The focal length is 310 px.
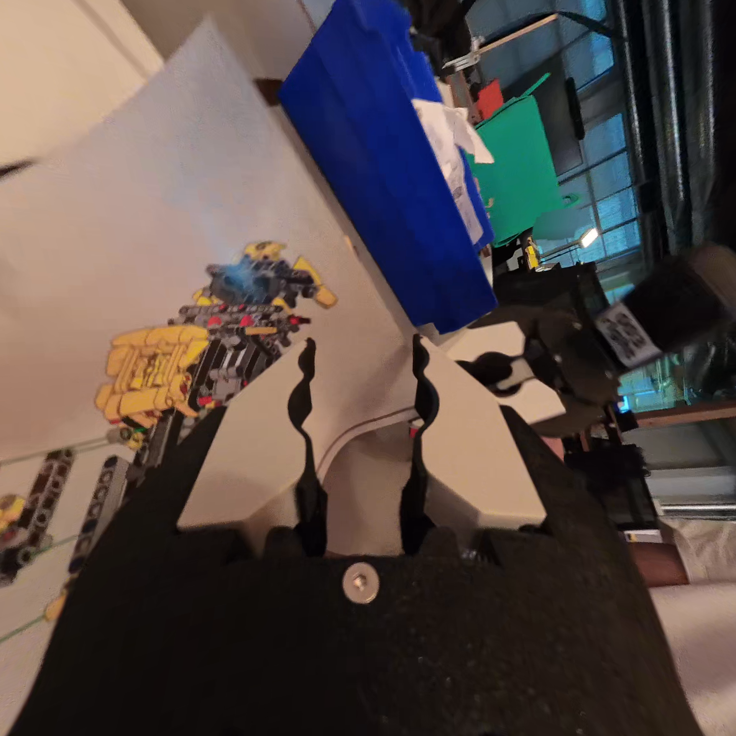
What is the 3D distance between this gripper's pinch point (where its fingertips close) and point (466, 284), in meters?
0.213

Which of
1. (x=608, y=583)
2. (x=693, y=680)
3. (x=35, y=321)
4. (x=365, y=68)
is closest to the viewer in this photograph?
(x=608, y=583)

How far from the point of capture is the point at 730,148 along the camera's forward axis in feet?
11.469

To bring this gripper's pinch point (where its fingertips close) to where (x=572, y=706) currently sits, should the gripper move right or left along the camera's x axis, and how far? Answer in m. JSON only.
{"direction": "right", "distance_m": 0.025}

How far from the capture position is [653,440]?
4.700 m

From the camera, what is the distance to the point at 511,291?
1311 millimetres

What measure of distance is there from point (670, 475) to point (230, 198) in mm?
6346

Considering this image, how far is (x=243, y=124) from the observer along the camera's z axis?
22.8 centimetres

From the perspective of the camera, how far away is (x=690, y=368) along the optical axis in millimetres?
4889

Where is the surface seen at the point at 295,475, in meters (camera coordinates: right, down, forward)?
(-0.017, 0.025, 0.071)

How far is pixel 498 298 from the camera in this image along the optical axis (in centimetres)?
130.6

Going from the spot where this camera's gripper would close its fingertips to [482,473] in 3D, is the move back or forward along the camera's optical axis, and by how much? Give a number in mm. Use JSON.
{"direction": "back", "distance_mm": 81}

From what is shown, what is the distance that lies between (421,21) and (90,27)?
10.729ft

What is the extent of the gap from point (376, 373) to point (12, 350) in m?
0.221

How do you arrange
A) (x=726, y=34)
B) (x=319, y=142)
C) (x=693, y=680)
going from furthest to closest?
(x=726, y=34)
(x=693, y=680)
(x=319, y=142)

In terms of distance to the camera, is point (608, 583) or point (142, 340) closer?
point (608, 583)

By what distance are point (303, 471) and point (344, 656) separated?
3.6 centimetres

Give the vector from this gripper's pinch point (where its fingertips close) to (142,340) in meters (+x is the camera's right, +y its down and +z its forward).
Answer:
(-0.099, 0.002, -0.017)

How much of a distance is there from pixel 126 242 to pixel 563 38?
25.357ft

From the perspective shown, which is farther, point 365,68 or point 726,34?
point 726,34

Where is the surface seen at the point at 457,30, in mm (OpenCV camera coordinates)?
(976, -3684, 3367)

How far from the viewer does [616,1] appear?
4.248 meters

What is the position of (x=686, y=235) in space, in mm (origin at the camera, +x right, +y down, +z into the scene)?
(4729, -1971, 4582)

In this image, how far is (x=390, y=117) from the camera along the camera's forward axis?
252mm

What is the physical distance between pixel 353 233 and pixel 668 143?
21.173 ft

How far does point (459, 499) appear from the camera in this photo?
6.6 cm

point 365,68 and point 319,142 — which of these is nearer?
point 365,68
